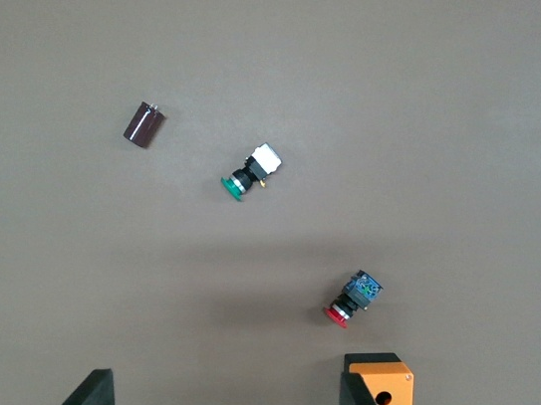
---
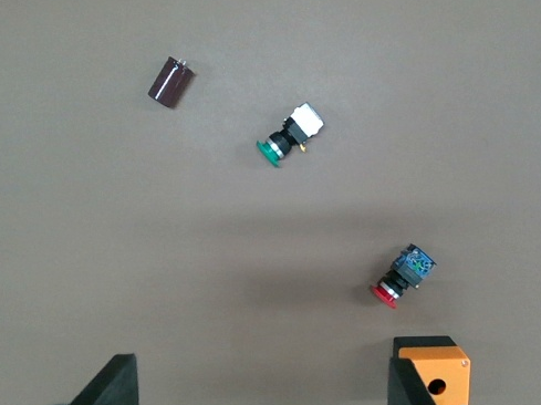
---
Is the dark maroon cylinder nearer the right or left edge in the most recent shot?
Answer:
Left
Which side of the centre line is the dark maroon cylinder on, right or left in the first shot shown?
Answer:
Left
